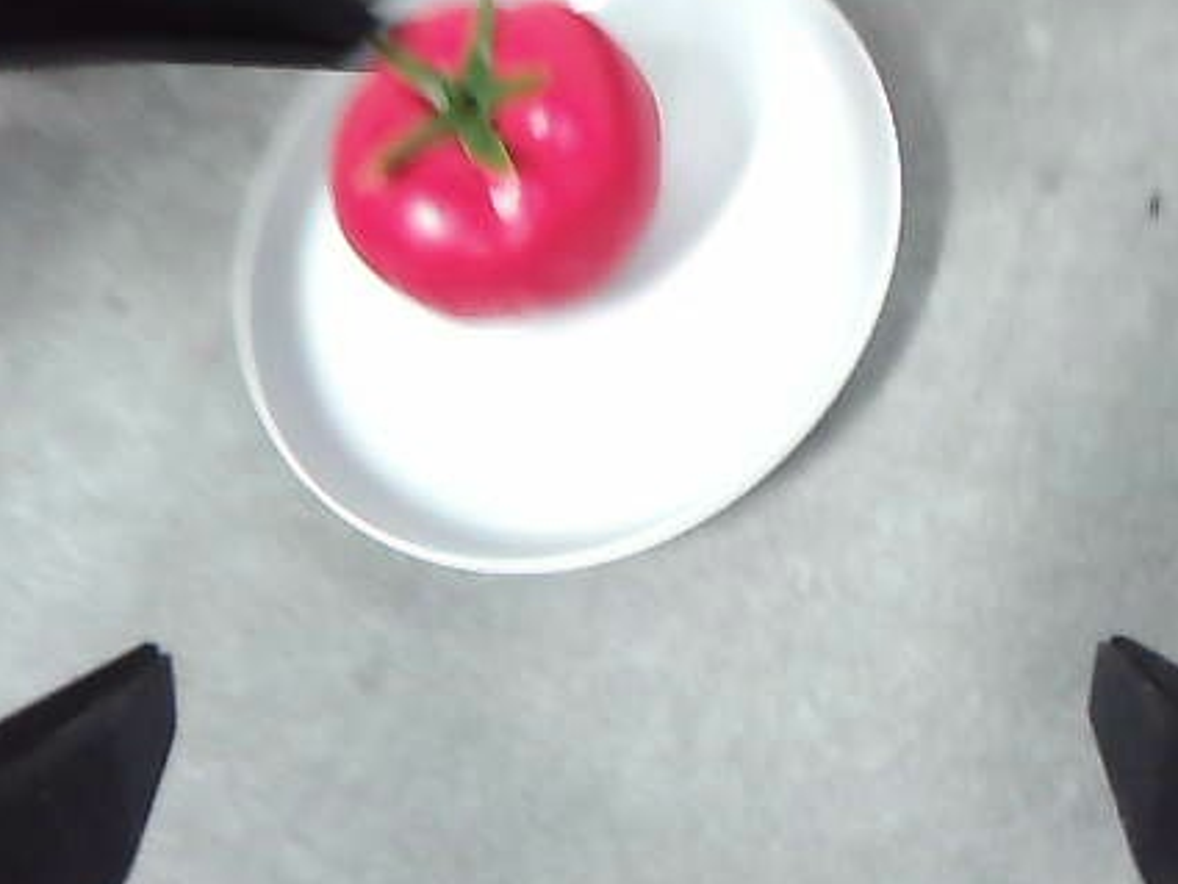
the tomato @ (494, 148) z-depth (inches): 11.4
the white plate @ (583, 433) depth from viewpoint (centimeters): 32.5
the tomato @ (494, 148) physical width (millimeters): 80
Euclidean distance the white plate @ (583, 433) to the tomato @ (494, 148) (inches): 3.1
